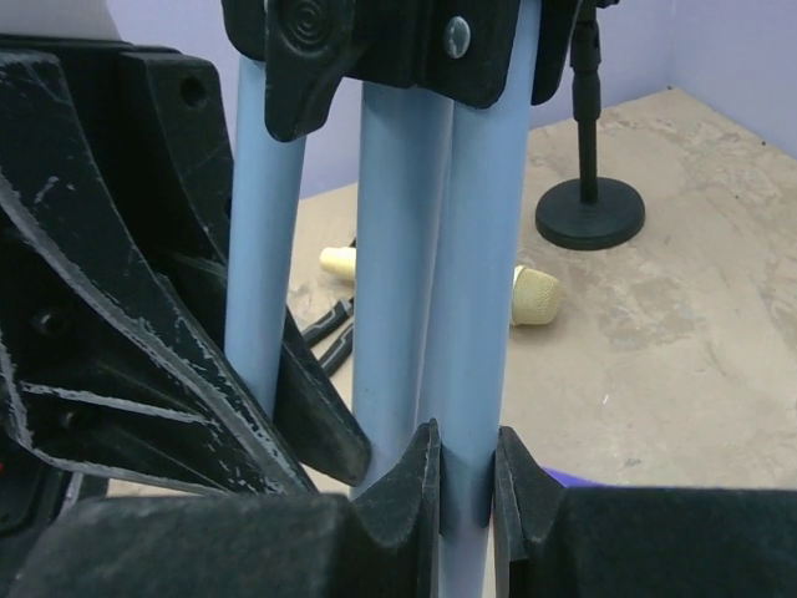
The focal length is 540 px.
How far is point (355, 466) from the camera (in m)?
0.145
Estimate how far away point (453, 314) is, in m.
0.110
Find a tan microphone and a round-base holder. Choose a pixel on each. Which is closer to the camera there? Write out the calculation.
Tan microphone: pixel (538, 289), depth: about 43.2 cm
Round-base holder: pixel (582, 227), depth: about 52.2 cm
Compare the depths: 43.2 < 52.2
Answer: tan microphone
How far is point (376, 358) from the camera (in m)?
0.139
